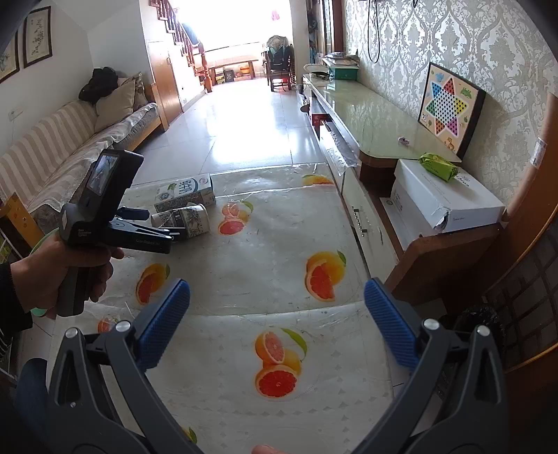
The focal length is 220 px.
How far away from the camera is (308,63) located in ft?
7.88

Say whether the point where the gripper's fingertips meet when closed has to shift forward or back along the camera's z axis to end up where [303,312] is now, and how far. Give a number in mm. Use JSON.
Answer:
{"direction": "forward", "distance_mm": 94}

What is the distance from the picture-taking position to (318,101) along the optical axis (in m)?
1.11

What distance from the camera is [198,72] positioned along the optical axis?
113.42 inches

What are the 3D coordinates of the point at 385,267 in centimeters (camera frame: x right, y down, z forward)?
(28.3, 12.7, 50.0)

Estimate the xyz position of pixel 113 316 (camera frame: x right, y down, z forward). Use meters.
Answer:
(-0.237, 0.141, 0.219)

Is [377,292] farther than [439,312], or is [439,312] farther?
[439,312]

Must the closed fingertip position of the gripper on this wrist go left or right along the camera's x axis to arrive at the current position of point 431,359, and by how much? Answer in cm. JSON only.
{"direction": "right", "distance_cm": 4.8}

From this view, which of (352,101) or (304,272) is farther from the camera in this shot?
(352,101)

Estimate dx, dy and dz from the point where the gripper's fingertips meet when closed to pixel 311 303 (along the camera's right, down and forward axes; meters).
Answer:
(0.038, 0.061, 0.102)

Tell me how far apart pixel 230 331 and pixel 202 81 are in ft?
13.44

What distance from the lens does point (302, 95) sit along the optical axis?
1973 mm

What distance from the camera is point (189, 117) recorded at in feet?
7.36

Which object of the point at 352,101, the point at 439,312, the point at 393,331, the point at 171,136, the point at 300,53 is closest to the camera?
the point at 393,331

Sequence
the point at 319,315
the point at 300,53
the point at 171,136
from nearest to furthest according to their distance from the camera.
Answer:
the point at 319,315 < the point at 171,136 < the point at 300,53

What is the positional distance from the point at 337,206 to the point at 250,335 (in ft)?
0.76

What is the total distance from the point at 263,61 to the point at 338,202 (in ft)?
15.52

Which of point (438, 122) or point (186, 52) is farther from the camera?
point (186, 52)

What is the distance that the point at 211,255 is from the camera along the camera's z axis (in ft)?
0.95

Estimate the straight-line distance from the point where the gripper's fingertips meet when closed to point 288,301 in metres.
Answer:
0.12

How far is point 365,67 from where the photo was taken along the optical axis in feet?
3.75

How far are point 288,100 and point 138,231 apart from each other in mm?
2566

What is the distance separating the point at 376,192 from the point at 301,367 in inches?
22.88

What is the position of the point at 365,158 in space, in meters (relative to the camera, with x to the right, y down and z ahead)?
(0.248, -0.169, 0.552)

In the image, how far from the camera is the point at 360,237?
0.69 m

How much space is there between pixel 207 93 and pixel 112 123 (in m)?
2.31

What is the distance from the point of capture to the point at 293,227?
1.029 ft
